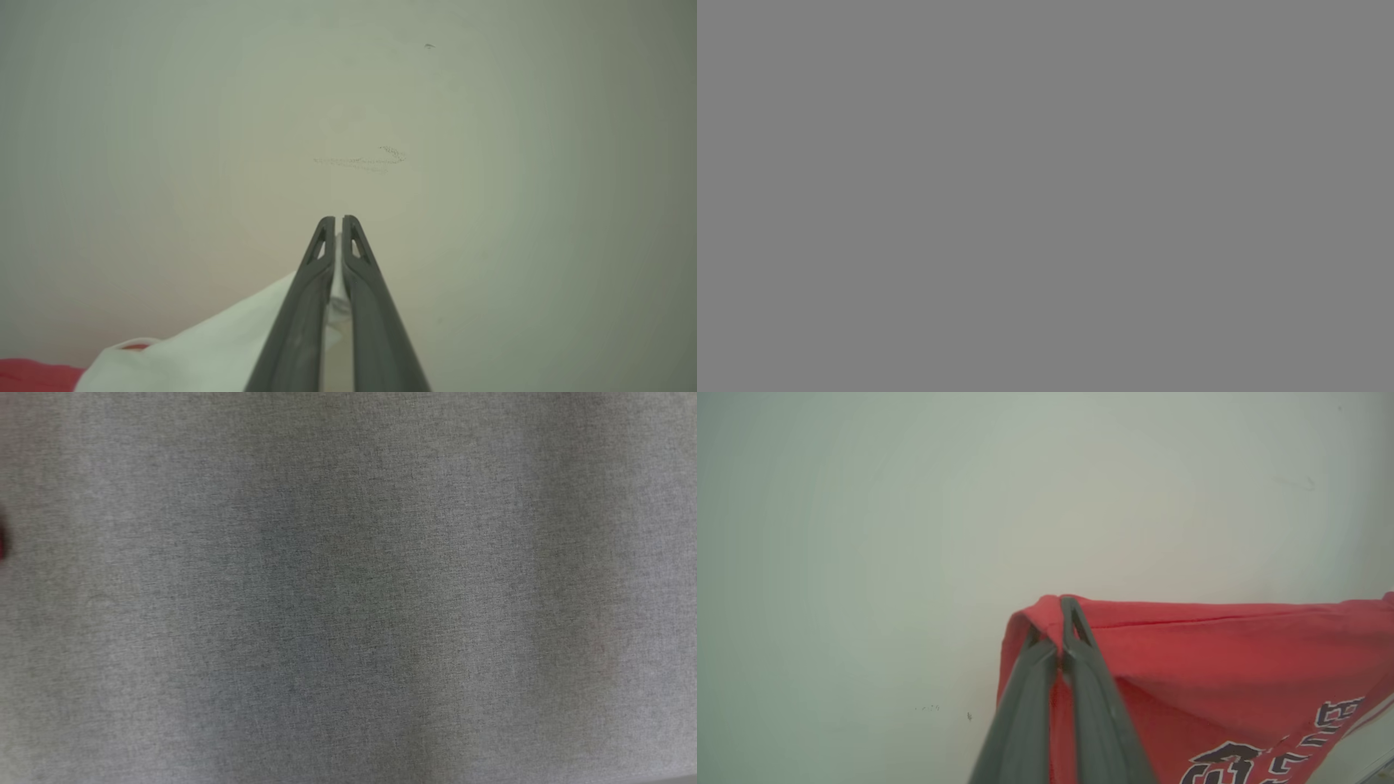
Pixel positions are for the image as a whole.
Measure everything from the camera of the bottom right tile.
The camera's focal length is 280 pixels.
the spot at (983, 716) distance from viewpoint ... 0.25m
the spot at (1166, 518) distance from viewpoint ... 0.30m
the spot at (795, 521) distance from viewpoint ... 0.18m
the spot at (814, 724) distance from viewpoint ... 0.20m
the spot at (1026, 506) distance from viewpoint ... 0.24m
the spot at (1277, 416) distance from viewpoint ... 0.36m
